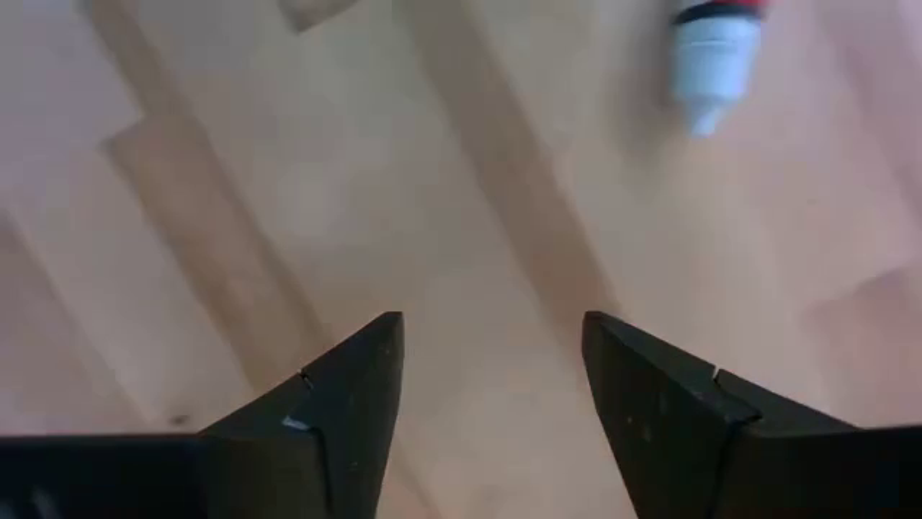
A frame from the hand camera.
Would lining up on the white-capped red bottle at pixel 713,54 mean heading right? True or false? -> True.
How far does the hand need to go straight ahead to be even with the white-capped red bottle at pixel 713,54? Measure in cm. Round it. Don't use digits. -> Two centimetres.
